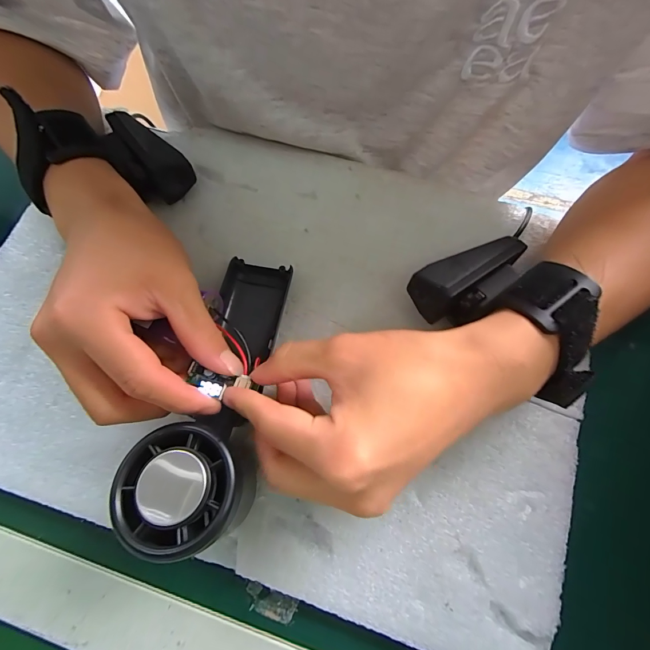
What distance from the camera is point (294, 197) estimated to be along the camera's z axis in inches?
9.84

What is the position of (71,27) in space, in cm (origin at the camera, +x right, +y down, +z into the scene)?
(-17.6, -20.7, 23.8)

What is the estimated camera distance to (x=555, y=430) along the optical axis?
0.203 meters

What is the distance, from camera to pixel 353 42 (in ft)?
0.592

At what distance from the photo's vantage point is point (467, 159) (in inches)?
9.98

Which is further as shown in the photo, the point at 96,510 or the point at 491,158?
the point at 491,158

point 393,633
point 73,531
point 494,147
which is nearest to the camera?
point 393,633

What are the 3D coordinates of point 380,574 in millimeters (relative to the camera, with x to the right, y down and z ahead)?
(30, 135, 185)

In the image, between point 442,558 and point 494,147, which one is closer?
point 442,558

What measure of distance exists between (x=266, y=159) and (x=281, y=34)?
8.2cm

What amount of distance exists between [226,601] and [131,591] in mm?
56

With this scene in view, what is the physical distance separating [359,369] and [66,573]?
214mm

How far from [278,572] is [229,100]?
0.937ft

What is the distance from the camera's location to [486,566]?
0.184 m

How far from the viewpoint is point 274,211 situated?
251 millimetres

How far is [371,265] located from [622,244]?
136mm

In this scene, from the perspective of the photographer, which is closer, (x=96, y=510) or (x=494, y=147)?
(x=96, y=510)

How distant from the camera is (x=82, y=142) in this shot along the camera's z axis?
0.196 metres

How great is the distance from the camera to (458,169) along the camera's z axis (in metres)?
0.265

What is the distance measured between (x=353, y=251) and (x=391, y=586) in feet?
0.658

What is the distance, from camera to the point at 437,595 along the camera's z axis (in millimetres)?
181

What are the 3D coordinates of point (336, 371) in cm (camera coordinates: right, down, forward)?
(0.5, 2.1, 15.1)

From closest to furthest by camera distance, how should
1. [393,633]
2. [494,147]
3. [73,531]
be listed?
1. [393,633]
2. [73,531]
3. [494,147]
